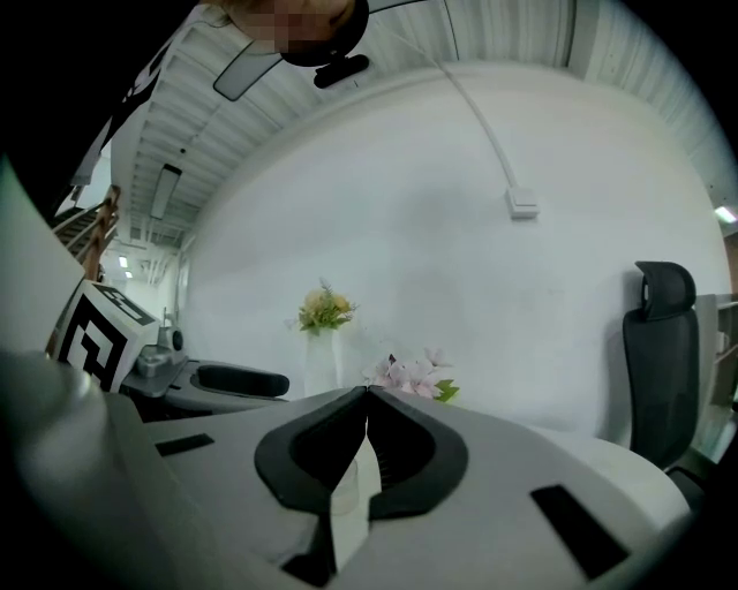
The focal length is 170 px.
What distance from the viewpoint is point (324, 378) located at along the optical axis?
0.423 m

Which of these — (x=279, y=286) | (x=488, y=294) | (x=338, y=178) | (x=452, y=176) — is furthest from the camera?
(x=279, y=286)

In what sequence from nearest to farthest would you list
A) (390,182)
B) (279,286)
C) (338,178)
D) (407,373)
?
(407,373)
(390,182)
(338,178)
(279,286)

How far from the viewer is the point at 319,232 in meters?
0.685

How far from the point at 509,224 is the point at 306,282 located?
0.743 meters

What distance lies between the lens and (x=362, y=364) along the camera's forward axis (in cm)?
55.4

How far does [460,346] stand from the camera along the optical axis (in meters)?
0.439

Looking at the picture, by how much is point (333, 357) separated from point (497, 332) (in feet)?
1.466

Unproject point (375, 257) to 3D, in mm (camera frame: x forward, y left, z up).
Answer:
(569, -18, 128)

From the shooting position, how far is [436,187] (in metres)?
0.500

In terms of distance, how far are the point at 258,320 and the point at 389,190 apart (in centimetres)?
87.1

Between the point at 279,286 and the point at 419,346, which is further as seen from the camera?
the point at 279,286

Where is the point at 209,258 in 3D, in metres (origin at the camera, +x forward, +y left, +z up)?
(1.291, 1.534, 0.357)

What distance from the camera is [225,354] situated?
1000mm

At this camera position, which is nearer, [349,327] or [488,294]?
[488,294]

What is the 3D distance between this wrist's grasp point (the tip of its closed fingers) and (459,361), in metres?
0.437

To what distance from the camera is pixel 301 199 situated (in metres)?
0.761

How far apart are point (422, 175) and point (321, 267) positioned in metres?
0.507

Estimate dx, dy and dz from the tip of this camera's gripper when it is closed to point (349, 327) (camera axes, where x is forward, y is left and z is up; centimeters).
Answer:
(48.1, 6.1, -5.7)

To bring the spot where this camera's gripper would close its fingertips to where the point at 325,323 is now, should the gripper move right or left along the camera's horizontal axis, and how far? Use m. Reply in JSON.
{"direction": "left", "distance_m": 0.099}

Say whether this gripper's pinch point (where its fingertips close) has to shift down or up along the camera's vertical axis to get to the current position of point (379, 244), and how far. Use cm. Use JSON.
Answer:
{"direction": "up", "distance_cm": 22.4}

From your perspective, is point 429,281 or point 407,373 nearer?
point 407,373

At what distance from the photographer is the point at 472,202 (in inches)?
17.76

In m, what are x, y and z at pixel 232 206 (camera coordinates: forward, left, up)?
(1.173, 1.190, 0.773)

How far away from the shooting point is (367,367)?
545 millimetres

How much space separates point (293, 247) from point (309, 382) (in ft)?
1.936

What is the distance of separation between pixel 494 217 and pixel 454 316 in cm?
31.9
